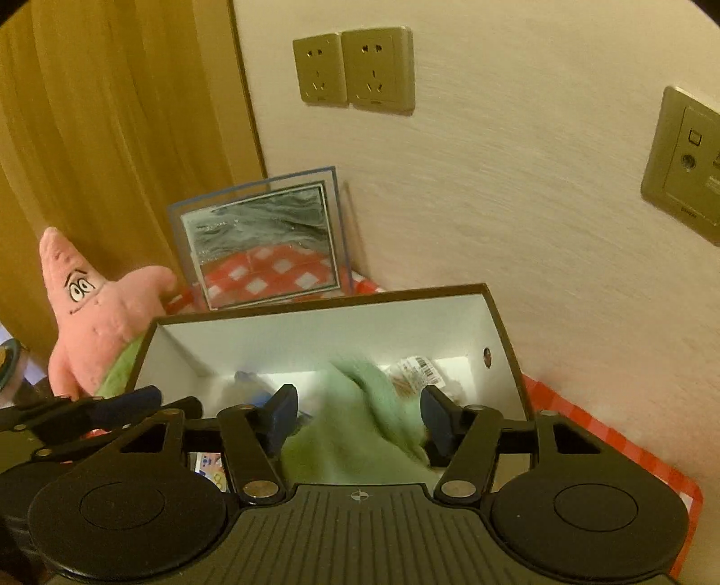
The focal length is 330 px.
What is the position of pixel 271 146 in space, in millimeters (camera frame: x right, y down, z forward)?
(-139, -264, 480)

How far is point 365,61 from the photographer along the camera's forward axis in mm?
267

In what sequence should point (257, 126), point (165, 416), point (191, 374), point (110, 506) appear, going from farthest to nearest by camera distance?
1. point (257, 126)
2. point (191, 374)
3. point (165, 416)
4. point (110, 506)

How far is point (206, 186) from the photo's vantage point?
18.40 inches

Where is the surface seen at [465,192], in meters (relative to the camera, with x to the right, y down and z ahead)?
(0.102, -0.114, 0.298)

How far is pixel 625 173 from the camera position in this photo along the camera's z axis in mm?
171

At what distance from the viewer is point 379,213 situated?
40.8cm

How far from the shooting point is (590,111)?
165 mm

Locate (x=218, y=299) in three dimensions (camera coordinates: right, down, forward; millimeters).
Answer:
(-191, -17, 432)

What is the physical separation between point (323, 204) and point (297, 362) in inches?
7.47

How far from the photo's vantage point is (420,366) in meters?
0.338

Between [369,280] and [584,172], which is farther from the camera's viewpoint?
[369,280]

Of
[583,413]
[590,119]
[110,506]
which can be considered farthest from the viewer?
[583,413]

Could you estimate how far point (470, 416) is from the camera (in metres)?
0.094

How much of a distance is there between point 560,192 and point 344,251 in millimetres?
271

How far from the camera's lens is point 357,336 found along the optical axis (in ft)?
1.113

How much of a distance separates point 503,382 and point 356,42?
352mm

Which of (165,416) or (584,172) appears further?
(584,172)

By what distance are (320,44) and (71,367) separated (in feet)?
1.560

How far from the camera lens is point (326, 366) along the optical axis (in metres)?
0.379

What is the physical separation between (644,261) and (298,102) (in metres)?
0.427

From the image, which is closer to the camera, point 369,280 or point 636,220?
point 636,220

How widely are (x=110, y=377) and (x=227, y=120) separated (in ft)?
1.321
